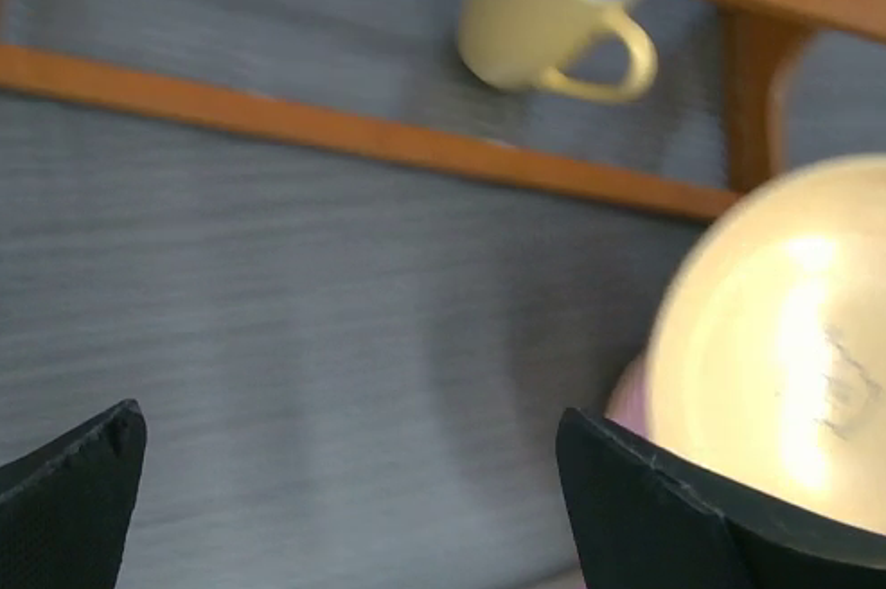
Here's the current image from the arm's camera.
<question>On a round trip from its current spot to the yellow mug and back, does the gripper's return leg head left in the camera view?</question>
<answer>Yes</answer>
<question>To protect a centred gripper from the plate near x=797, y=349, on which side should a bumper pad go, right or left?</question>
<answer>Right</answer>
